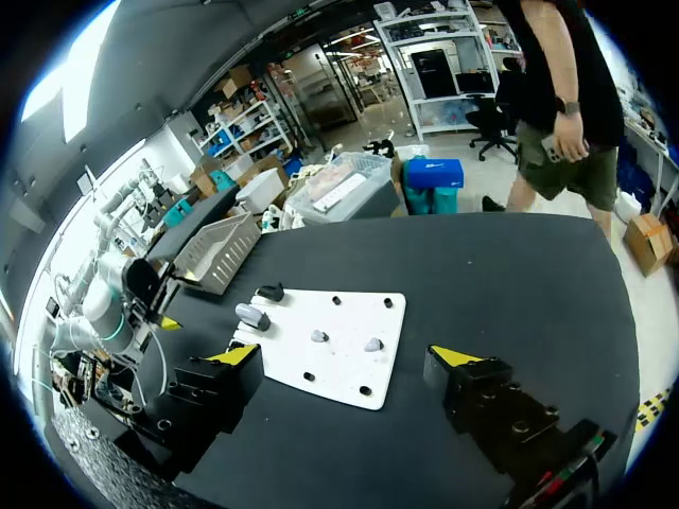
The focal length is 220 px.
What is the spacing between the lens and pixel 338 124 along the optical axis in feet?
14.20

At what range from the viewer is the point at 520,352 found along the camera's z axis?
184 mm

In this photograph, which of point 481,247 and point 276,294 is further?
point 276,294

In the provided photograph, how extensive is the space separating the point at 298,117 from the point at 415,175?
2.90 m

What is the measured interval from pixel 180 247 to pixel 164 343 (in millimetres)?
859

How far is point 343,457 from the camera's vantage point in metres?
0.19

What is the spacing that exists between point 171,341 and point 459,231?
0.75 metres

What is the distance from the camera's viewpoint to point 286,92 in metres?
2.60

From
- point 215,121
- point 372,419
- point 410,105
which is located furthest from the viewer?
point 215,121

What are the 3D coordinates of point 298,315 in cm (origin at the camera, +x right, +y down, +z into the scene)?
(-7.3, 7.9, 34.9)

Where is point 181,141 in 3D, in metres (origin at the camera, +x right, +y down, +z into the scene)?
(-3.464, -2.668, 3.283)

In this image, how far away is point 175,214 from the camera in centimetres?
173.6

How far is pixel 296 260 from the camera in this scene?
0.46m

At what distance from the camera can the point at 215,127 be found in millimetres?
3234

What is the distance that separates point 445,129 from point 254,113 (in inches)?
117.00

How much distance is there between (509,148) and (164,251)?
10.286 ft

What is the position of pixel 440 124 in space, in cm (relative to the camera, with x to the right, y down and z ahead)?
(128.4, -188.6, 234.0)

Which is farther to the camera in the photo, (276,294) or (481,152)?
(481,152)

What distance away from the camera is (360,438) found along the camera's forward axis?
0.650 feet

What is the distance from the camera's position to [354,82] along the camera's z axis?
3.70m

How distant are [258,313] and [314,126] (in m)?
3.97

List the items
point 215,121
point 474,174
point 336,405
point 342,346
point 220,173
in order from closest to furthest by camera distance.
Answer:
point 336,405 < point 342,346 < point 474,174 < point 220,173 < point 215,121
